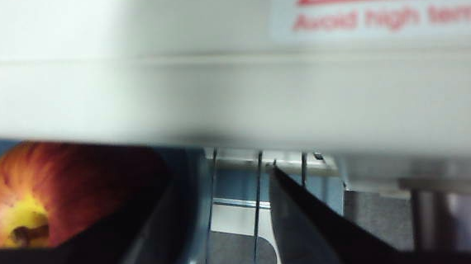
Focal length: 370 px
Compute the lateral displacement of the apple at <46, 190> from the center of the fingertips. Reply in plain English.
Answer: Compared with the fingertips, the apple at <46, 190> sits off to the side by 6.0 cm left.
